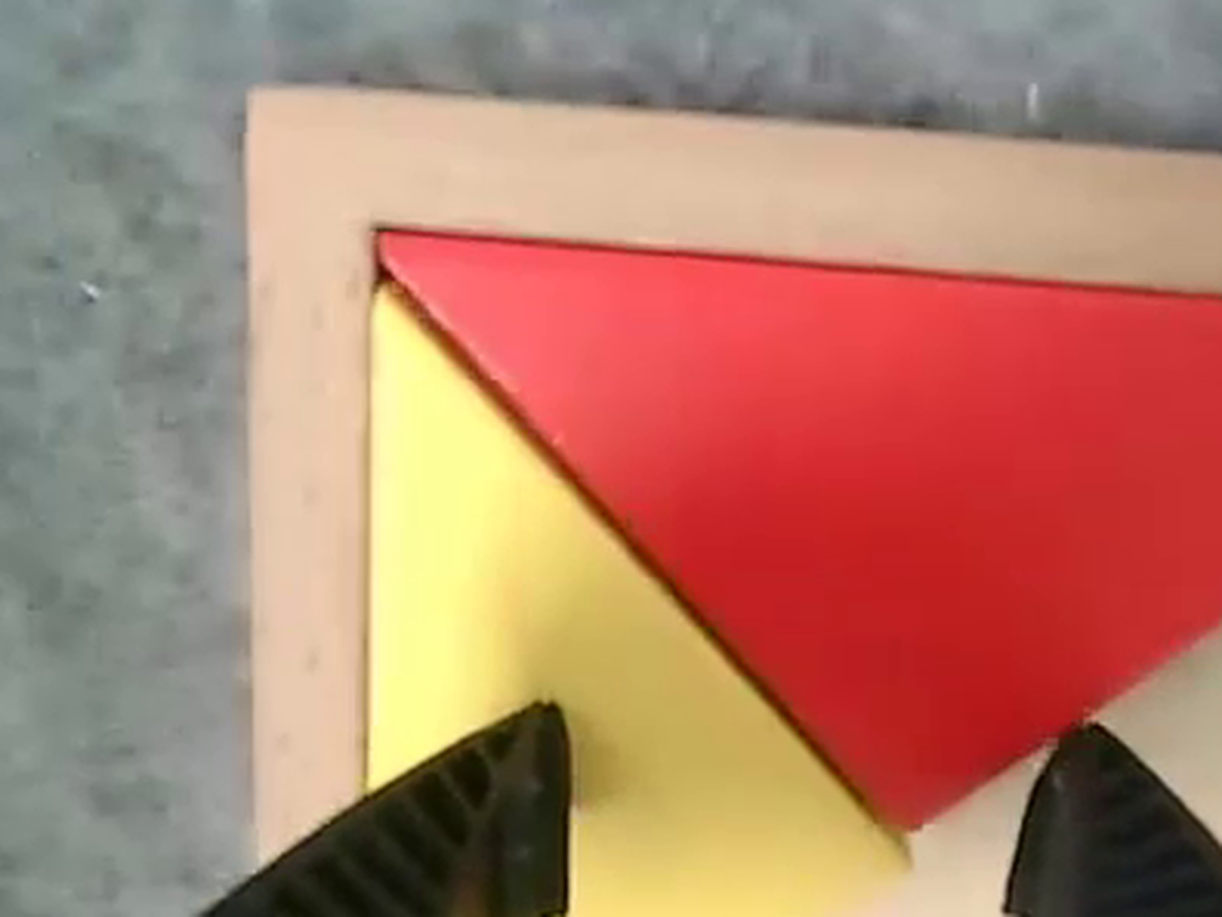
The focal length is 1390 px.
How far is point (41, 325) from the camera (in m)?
0.12
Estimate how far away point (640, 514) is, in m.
0.12
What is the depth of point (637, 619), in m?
0.12
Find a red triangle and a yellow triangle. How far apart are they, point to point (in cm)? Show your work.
Red triangle: at (945, 504), depth ≈ 11.7 cm
Yellow triangle: at (720, 844), depth ≈ 12.9 cm
Difference across the image ≈ 3.6 cm
Depth difference = 12.9 − 11.7 = 1.2 cm
Total distance = √(difference across the image² + depth difference²) = √(3.6² + 1.2²) = 3.8 cm
